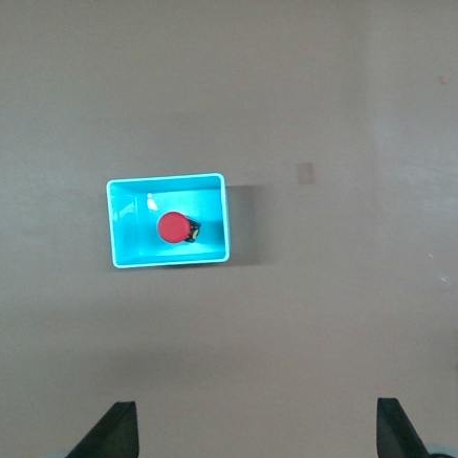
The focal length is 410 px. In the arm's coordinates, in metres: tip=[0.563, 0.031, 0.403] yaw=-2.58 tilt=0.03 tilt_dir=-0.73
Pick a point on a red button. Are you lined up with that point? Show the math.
Red button: pixel (172, 229)
Going straight down, the gripper lands at: (280, 281)
Offset right in the image ≈ -0.130 m
Offset up in the image ≈ 0.077 m
Image right, in the arm's axes = (cos(yaw), sin(yaw)) = (cos(-2.58), sin(-2.58)) = (-0.846, -0.533)
Image up, in the arm's axes = (-sin(yaw), cos(yaw)) = (0.533, -0.846)
Move = offset right × image right + offset up × image up = -0.130 × (-0.846, -0.533) + 0.077 × (0.533, -0.846) = (0.151, 0.004) m
Target = tip + move = (0.563, 0.031) + (0.151, 0.004) = (0.714, 0.035) m
Length of the move = √(0.151² + 0.004²) = 0.151 m
Lined up (within 0.02 m)? 0.151 ≥ 0.02, so no
